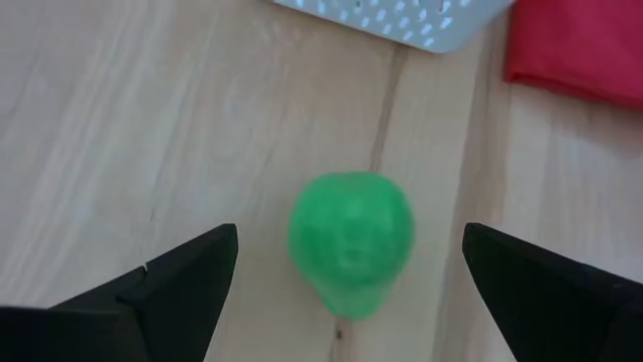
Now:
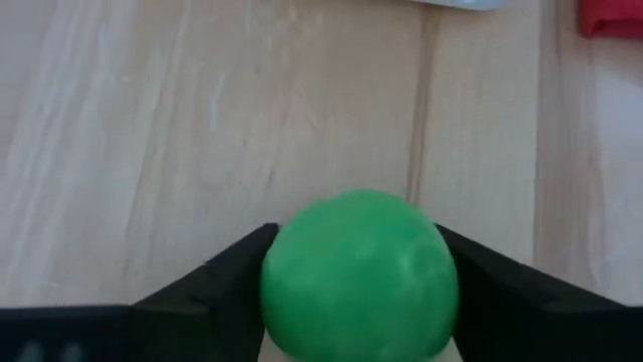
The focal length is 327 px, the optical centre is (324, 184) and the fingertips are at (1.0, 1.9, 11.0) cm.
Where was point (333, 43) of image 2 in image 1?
[324, 63]
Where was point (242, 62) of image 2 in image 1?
[254, 69]
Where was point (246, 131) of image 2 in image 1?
[253, 122]
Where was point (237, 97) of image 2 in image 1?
[248, 95]
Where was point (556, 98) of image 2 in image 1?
[481, 123]
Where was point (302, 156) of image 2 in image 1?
[294, 144]
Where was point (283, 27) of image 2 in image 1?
[288, 46]
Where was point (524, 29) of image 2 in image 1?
[466, 71]
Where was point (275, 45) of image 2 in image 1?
[280, 59]
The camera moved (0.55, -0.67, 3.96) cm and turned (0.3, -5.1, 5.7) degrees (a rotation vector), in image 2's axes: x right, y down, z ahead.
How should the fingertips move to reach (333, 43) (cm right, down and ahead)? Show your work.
Same point in image 1: (324, 63)
Lens distortion: small
With the camera's turn undone = (324, 63) rotated by (-0.3, 5.1, -5.7) degrees = (341, 64)
Disparity in y = 64 − 43 = 21 px
Pixels from centre = 64 − 184 = -120 px
Depth = (focal length × move down − pixels from centre × move ahead) ÷ disparity = (327 × (-0.67) − (-120) × 3.96) ÷ 21 = (-219.09 − (-475.2)) ÷ 21 = 256.11 ÷ 21 = 12.2 cm
Right of the camera = (x − centre x) × depth ÷ focal length = (333 − 324) × 12.2 ÷ 327 = 0.3 cm
Down from the camera = (y − centre y) × depth ÷ focal length = (43 − 184) × 12.2 ÷ 327 = -5.3 cm
From the fingertips = (right, down, depth) − fingertips = (0.3, -5.3, 12.2) − (1.0, 1.9, 11.0) = (-0.7, -7.2, 1.2) cm
Is that point where the fingertips would close? no
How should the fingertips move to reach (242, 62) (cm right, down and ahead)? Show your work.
Same point in image 1: (254, 69)
Lens distortion: small
With the camera's turn undone = (254, 69) rotated by (-0.3, 5.1, -5.7) degrees = (273, 79)
Disparity in x = 273 − 242 = 31 px
Pixels from centre = 273 − 324 = -51 px
Depth = (focal length × move right − pixels from centre × move ahead) ÷ disparity = (327 × 0.55 − (-51) × 3.96) ÷ 31 = (179.85 − (-201.96)) ÷ 31 = 381.81 ÷ 31 = 12.3 cm
Right of the camera = (x − centre x) × depth ÷ focal length = (242 − 324) × 12.3 ÷ 327 = -3.1 cm
Down from the camera = (y − centre y) × depth ÷ focal length = (62 − 184) × 12.3 ÷ 327 = -4.6 cm
From the fingertips = (right, down, depth) − fingertips = (-3.1, -4.6, 12.3) − (1.0, 1.9, 11.0) = (-4.1, -6.5, 1.3) cm
Is that point where the fingertips would close? no
